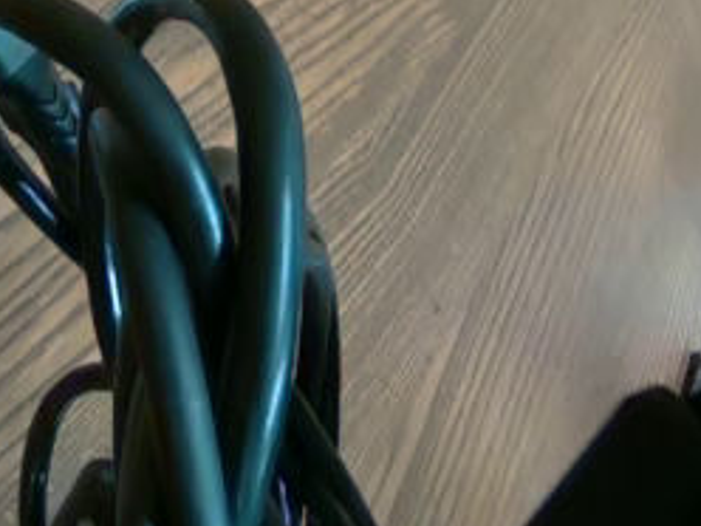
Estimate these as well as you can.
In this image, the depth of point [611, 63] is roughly 60.9 centimeters.
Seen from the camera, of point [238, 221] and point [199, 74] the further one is point [199, 74].
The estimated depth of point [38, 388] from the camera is 22.2 centimeters.
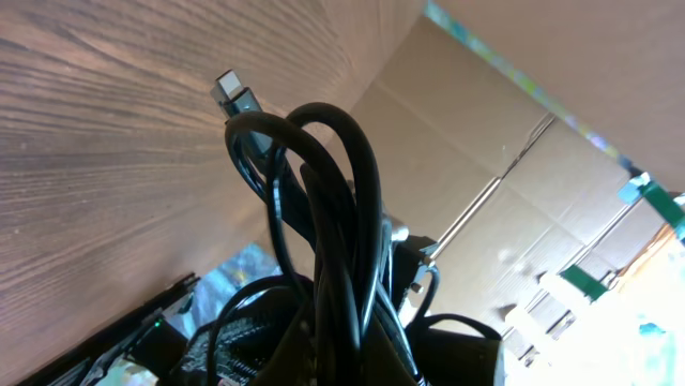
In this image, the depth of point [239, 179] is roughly 52.4 centimeters.
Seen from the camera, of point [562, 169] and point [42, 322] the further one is point [562, 169].
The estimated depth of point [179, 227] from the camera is 44.5 centimeters.
